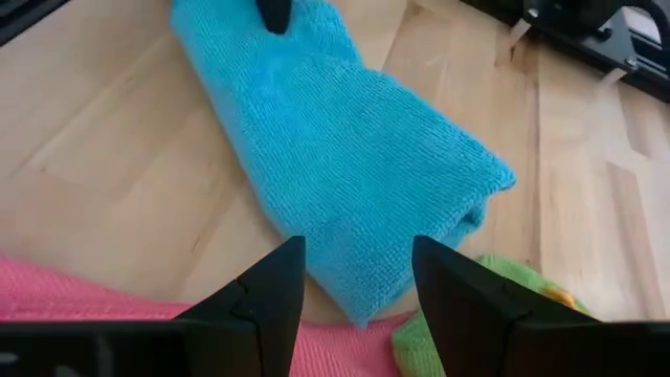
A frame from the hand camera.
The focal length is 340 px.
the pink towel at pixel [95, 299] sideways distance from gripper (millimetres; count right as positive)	-104
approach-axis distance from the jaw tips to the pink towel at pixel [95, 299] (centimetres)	1.4
